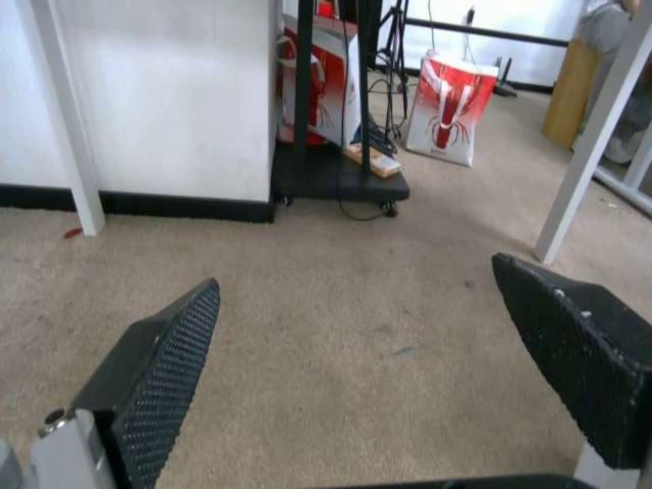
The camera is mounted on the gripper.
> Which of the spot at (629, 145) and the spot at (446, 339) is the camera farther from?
spot at (629, 145)
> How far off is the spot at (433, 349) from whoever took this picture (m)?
0.669
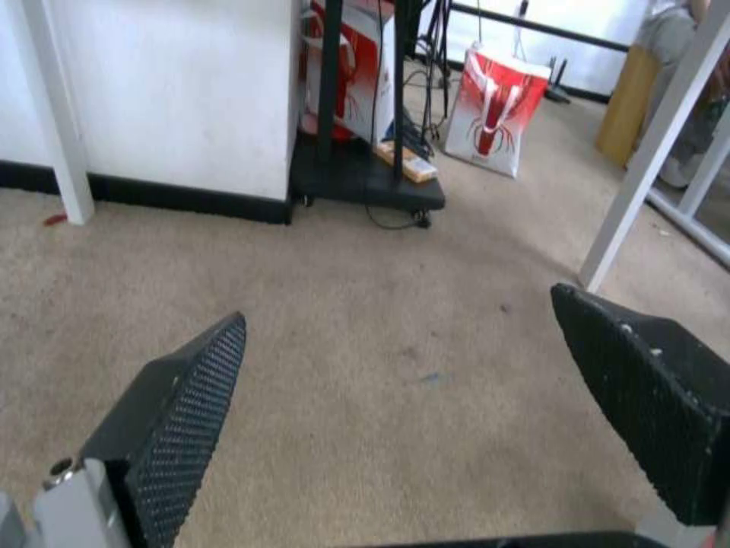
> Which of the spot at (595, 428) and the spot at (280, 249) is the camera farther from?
spot at (280, 249)
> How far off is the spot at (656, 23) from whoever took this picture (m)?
1.632
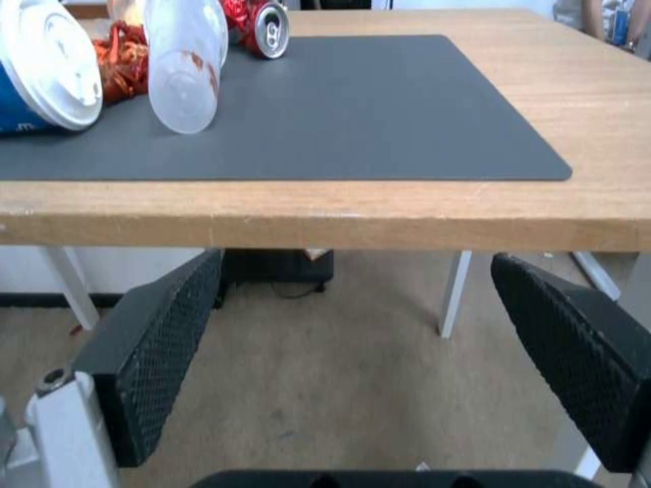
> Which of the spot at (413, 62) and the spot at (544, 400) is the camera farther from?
spot at (544, 400)
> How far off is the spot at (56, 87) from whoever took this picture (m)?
0.274
